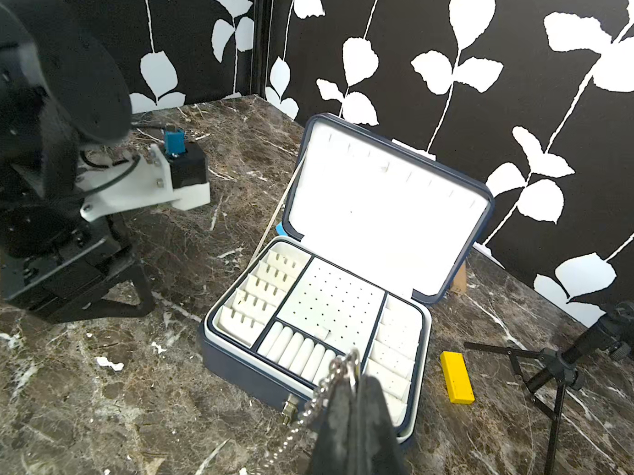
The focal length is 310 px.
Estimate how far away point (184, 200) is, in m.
0.251
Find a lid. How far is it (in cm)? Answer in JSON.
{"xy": [388, 213], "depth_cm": 38.6}
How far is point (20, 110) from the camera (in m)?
0.132
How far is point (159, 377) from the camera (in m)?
0.329
